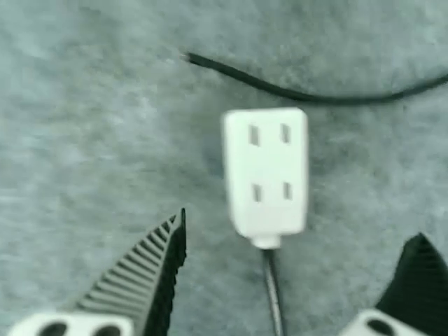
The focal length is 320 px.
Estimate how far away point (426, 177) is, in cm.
15.2
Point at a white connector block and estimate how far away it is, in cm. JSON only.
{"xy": [264, 141], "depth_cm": 11.9}
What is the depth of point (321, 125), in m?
0.14
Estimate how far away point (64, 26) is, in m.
0.12
